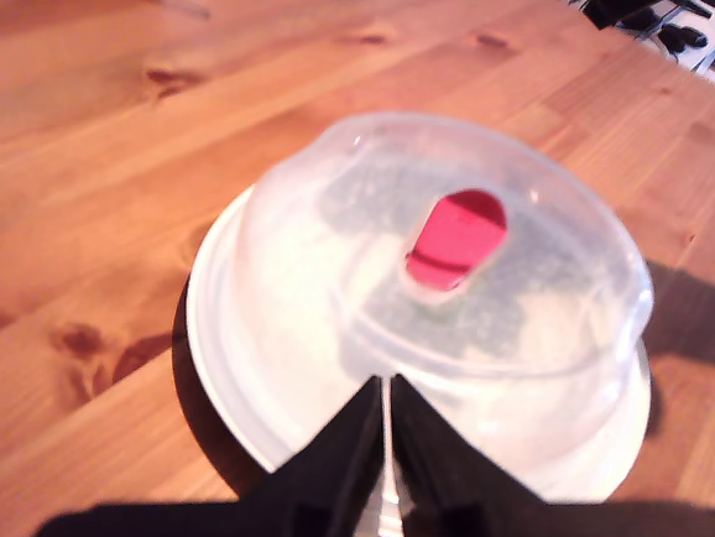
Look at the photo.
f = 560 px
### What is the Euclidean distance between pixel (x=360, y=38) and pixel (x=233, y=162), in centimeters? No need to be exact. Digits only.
18

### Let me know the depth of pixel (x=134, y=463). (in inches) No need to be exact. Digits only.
8

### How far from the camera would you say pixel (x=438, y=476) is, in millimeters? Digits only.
85

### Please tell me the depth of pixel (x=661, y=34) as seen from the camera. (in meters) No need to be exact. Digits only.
1.50

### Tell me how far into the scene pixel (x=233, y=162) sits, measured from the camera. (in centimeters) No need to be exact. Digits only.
31

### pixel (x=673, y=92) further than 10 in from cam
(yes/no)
Yes

